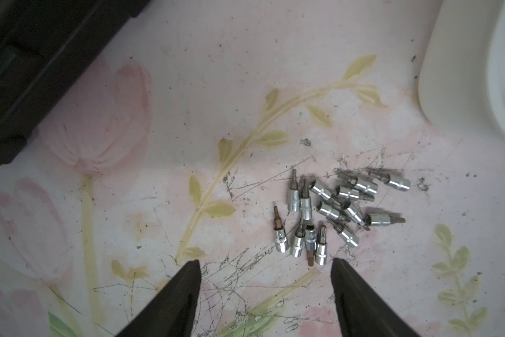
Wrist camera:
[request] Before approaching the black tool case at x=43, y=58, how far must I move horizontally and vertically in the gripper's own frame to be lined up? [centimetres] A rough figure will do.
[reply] 14 centimetres to the left, 9 centimetres up.
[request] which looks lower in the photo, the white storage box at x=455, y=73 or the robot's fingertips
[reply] The robot's fingertips.
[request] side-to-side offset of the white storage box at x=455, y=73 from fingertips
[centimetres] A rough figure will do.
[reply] 11 centimetres to the right.
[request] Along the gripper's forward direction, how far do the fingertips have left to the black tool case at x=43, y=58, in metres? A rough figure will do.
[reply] 0.07 metres.
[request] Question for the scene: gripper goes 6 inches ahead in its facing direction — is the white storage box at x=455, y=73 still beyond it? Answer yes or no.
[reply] No.
